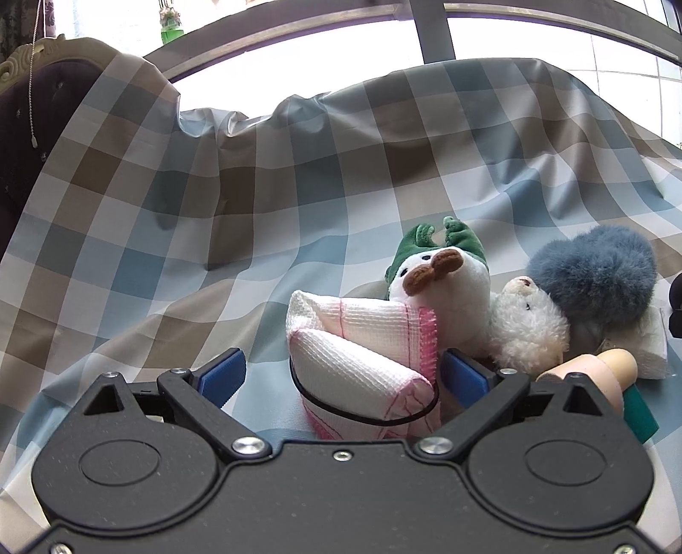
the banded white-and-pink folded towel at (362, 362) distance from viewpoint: 11.3 centimeters
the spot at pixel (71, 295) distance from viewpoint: 28.6 centimeters
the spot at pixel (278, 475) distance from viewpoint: 5.0 centimeters
